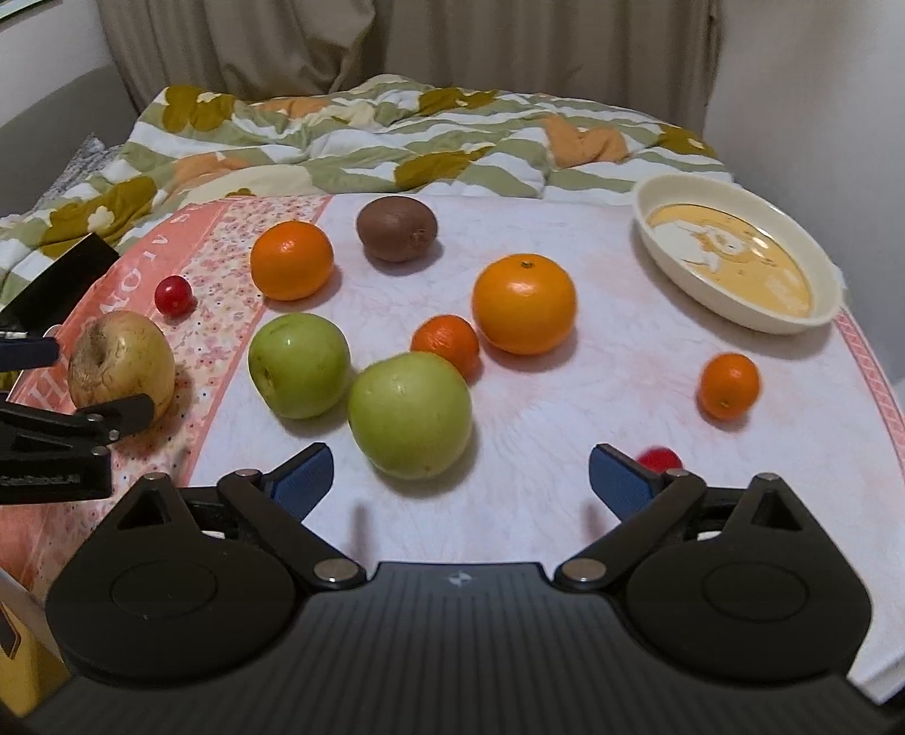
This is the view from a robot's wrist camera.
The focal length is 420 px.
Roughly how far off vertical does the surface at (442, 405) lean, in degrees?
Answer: 56
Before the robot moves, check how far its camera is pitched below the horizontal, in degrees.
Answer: 53
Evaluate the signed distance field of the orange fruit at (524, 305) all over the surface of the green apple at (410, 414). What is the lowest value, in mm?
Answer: 44
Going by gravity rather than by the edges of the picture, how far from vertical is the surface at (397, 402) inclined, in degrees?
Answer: 66
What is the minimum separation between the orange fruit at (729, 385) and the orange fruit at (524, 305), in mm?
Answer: 76
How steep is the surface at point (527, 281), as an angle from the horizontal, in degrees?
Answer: 17
